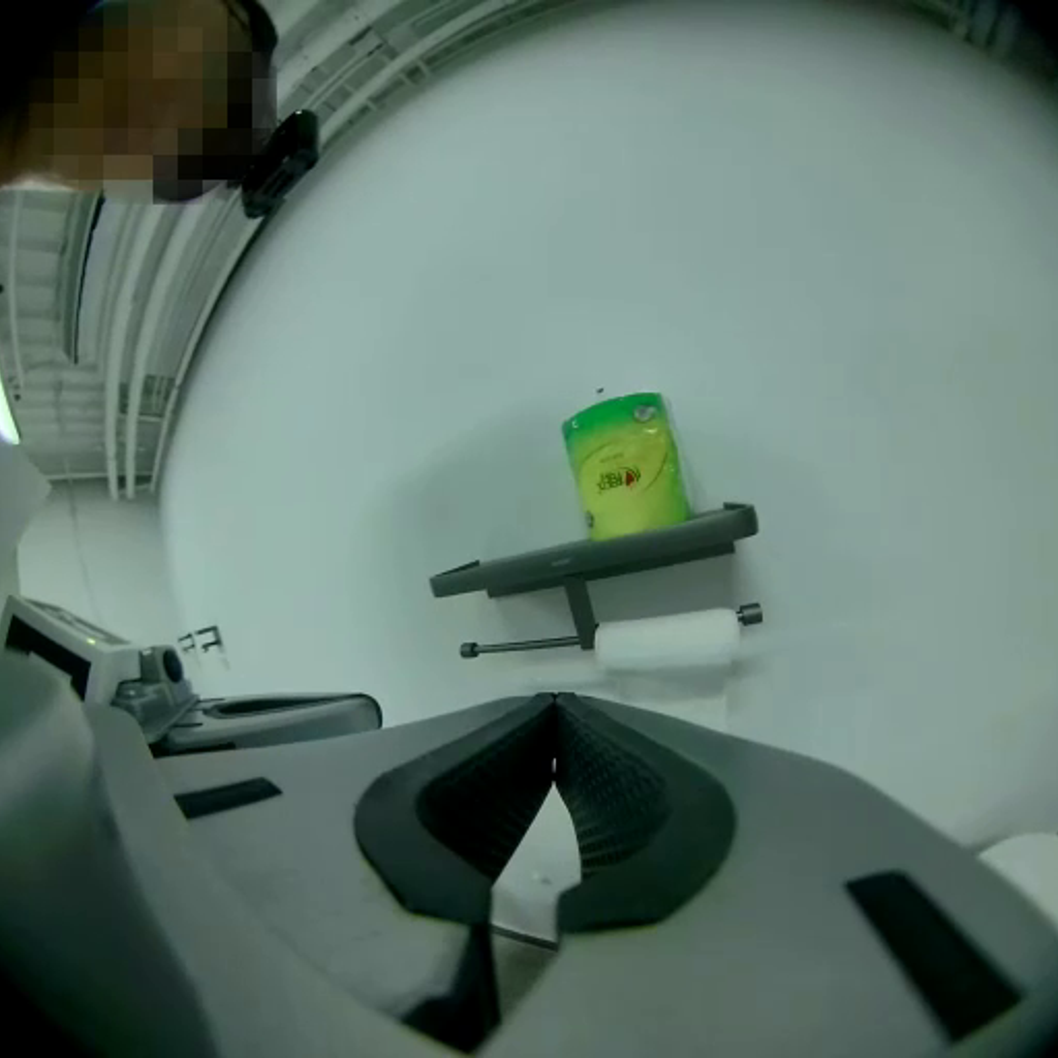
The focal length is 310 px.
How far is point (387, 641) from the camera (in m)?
0.461
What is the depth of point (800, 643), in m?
0.259
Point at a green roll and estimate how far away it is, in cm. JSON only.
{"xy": [620, 443], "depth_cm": 22.0}
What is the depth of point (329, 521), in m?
0.480
